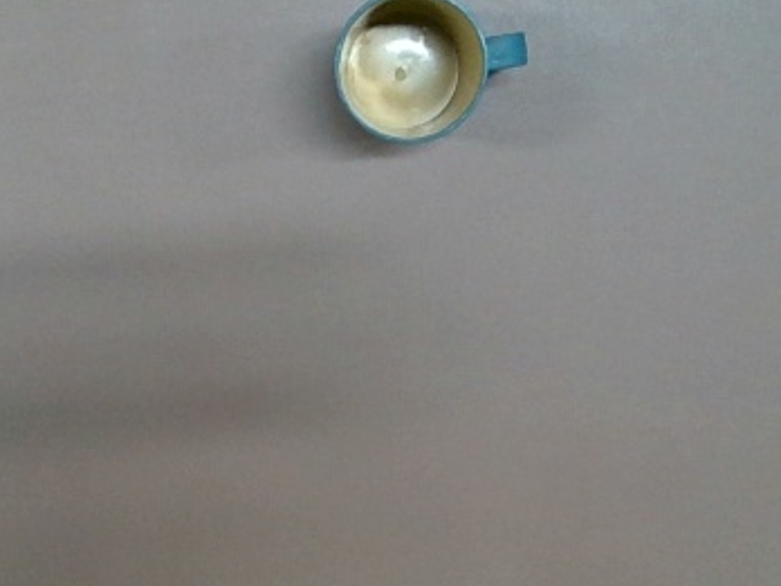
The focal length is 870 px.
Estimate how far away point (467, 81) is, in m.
0.535
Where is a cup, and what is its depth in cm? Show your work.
Pixel: (416, 59)
Endpoints: (355, 116), (468, 11)
Size in pixels = √((468 − 355)² + (116 − 11)²) = 154 px
Actual size ≈ 9.2 cm
Distance = focal length × actual size / size in pixels = 870 × 9.2 / 154 = 52.0 cm
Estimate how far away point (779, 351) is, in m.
0.601
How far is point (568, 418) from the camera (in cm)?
62.2
